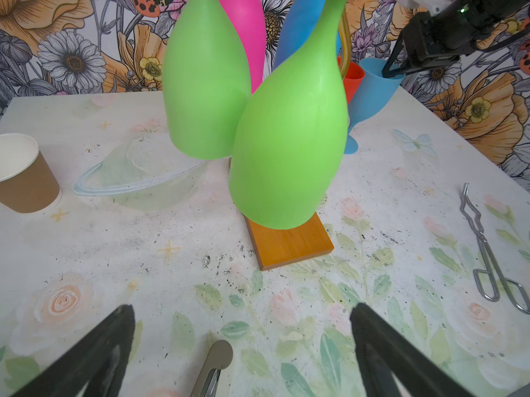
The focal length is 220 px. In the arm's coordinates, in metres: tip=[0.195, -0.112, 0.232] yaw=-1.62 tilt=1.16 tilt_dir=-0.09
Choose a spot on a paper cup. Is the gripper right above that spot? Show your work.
Paper cup: pixel (3, 164)
Going straight down, the gripper lands at: (222, 363)
Offset right in the picture ≈ -0.335 m
Offset up in the picture ≈ 0.219 m
Picture right, in the arm's axes = (cos(yaw), sin(yaw)) = (cos(-1.62), sin(-1.62)) = (-0.049, -0.999)
Picture up, in the arm's axes = (-sin(yaw), cos(yaw)) = (0.999, -0.049)
Move = offset right × picture right + offset up × picture up = -0.335 × (-0.049, -0.999) + 0.219 × (0.999, -0.049) = (0.235, 0.324) m
Target = tip + move = (0.195, -0.112) + (0.235, 0.324) = (0.430, 0.212) m
Distance to move = √(0.235² + 0.324²) = 0.400 m
Lined up (within 0.02 m)? 0.400 ≥ 0.02, so no
